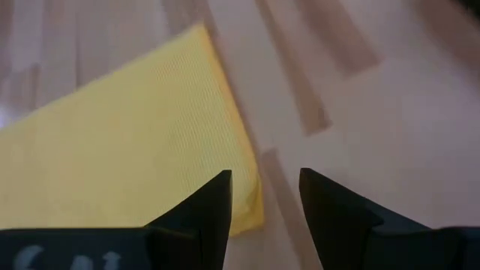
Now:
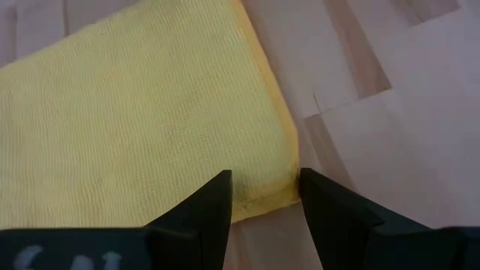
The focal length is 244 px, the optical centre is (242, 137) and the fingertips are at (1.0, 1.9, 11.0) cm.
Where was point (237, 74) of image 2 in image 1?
[210, 114]
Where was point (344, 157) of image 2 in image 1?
[293, 185]
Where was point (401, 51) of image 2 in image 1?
[340, 96]
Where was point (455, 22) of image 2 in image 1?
[378, 74]
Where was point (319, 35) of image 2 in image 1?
[275, 85]
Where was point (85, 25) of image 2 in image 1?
[93, 79]
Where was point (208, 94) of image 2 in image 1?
[189, 131]
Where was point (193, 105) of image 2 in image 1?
[178, 142]
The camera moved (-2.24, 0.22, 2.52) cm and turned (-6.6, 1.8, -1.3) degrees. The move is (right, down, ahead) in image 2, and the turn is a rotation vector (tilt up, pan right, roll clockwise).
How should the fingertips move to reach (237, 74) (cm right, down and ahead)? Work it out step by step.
Match in image 1: (210, 114)
Lens distortion: small
Without the rotation = (210, 114) rotated by (6.6, -1.8, 1.3) degrees = (202, 84)
Parallax in x = 202 - 237 = -35 px
Pixels from centre = 202 - 242 = -40 px
Depth = (focal length * move right - pixels from centre * move ahead) / parallax = (244 * (-2.24) - (-40) * 2.52) / (-35) = (-546.56 - (-100.8)) / (-35) = -445.76 / (-35) = 12.7 cm
Right of the camera = (x - centre x) * depth / focal length = (237 - 242) * 12.7 / 244 = -0.3 cm
Down from the camera = (y - centre y) * depth / focal length = (74 - 137) * 12.7 / 244 = -3.3 cm
Offset = (right, down, depth) - fingertips = (-0.3, -3.3, 12.7) - (1.0, 1.9, 11.0) = (-1.3, -5.2, 1.7) cm
Is that point where the fingertips would close? no
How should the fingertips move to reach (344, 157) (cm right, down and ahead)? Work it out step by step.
Match in image 1: (293, 185)
Lens distortion: small
Without the rotation = (293, 185) rotated by (6.6, -1.8, 1.3) degrees = (284, 157)
Parallax in x = 284 - 344 = -60 px
Pixels from centre = 284 - 242 = 42 px
Depth = (focal length * move right - pixels from centre * move ahead) / parallax = (244 * (-2.24) - 42 * 2.52) / (-60) = (-546.56 - 105.84) / (-60) = -652.4 / (-60) = 10.9 cm
Right of the camera = (x - centre x) * depth / focal length = (344 - 242) * 10.9 / 244 = 4.6 cm
Down from the camera = (y - centre y) * depth / focal length = (157 - 137) * 10.9 / 244 = 0.9 cm
Offset = (right, down, depth) - fingertips = (4.6, 0.9, 10.9) - (1.0, 1.9, 11.0) = (3.6, -1.0, -0.1) cm
Is that point where the fingertips would close? maybe
